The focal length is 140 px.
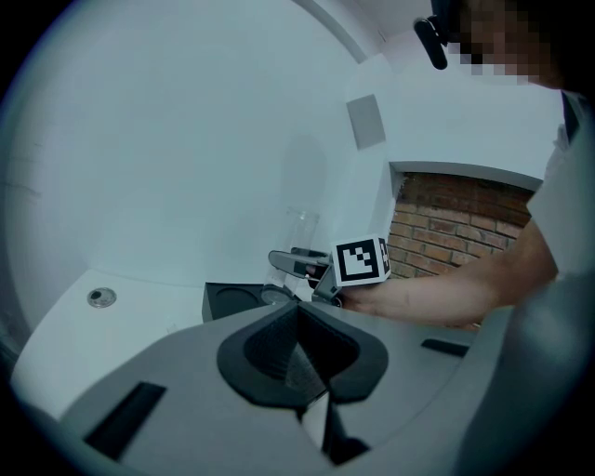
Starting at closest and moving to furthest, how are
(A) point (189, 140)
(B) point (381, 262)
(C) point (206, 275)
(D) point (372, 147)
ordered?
1. (B) point (381, 262)
2. (A) point (189, 140)
3. (C) point (206, 275)
4. (D) point (372, 147)

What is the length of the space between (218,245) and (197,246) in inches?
2.07

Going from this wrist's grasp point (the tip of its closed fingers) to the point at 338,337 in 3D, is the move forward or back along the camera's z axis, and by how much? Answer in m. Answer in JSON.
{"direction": "back", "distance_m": 0.044}

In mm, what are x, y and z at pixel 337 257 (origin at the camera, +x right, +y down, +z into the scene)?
(56, 28, 194)

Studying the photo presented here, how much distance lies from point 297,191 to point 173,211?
0.36m

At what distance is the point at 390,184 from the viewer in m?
0.56

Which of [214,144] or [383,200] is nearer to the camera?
[214,144]

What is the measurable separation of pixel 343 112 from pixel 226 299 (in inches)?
31.77

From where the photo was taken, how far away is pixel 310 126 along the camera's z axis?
0.42 metres

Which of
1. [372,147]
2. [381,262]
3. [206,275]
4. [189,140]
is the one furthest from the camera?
[372,147]

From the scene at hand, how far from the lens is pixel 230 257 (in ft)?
1.21

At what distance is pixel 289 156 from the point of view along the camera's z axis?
0.41 m

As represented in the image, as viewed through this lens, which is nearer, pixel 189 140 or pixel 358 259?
pixel 358 259

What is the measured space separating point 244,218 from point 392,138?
714mm

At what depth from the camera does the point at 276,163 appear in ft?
1.26

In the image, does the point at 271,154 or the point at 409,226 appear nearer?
the point at 271,154

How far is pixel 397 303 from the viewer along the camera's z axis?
6.17 inches

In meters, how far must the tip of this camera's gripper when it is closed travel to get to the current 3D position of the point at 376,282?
0.11

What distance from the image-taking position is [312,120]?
1.371ft

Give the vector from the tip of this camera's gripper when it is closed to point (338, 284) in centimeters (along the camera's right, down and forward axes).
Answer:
(4.9, 1.2, 7.8)

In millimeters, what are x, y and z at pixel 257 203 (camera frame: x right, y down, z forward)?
(-114, -98, 383)

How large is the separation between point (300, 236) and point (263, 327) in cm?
20.5

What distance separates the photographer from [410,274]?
0.51 m

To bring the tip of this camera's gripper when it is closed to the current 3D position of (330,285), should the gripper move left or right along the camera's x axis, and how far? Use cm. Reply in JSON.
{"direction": "right", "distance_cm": 3.9}

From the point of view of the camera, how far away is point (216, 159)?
286 mm

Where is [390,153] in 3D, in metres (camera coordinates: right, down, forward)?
(0.417, -0.379, 0.510)

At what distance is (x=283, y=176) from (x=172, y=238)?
0.35 metres
